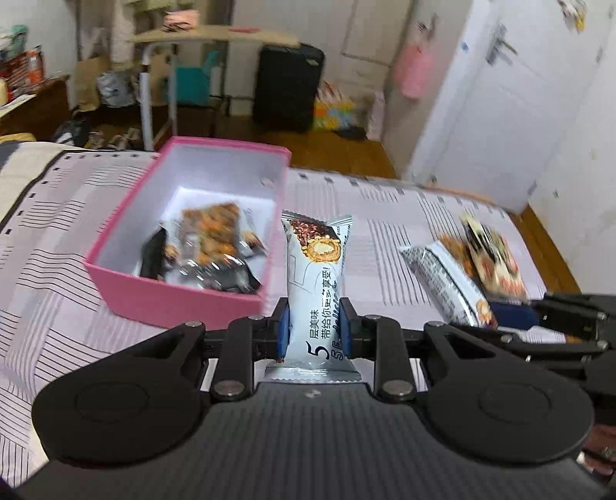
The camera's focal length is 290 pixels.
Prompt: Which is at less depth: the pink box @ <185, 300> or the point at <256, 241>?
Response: The pink box @ <185, 300>

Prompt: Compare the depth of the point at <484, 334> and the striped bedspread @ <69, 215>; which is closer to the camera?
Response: The point at <484, 334>

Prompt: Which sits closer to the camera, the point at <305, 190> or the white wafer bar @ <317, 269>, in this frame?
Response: The white wafer bar @ <317, 269>

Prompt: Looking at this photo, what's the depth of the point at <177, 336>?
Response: Roughly 86 mm

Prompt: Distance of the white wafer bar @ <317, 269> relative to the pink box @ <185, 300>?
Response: Roughly 175 mm

